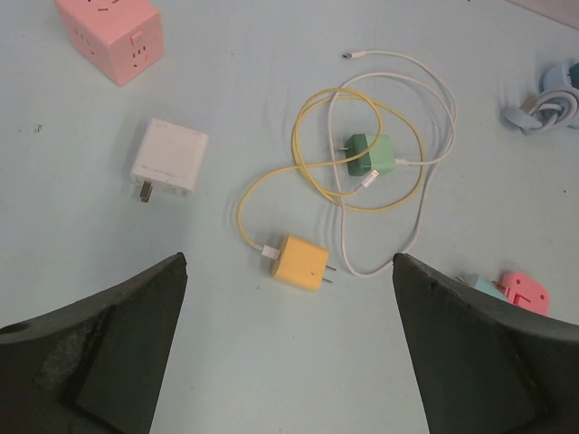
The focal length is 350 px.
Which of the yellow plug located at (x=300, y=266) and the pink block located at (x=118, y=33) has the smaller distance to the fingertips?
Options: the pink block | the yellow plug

the yellow plug

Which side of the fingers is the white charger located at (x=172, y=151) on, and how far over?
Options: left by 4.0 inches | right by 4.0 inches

left by 4.0 inches

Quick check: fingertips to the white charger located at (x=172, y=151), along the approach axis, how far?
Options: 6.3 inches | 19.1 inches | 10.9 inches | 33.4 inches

6.3 inches

